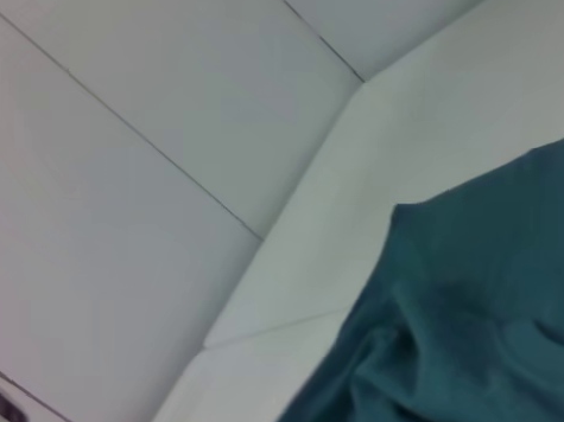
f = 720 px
**Say how far the point at (219,301) is from the shirt @ (511,336). Report lengths in millimeters. A rough figure will do. Digits only.**
649

**What's the depth of the shirt @ (511,336) in this frame in millimeters? A rough figure will do. Digits only.**
494

**I'm trying to figure out if the point at (528,135) or the point at (219,301) is closer to the camera. Which?**
point at (528,135)

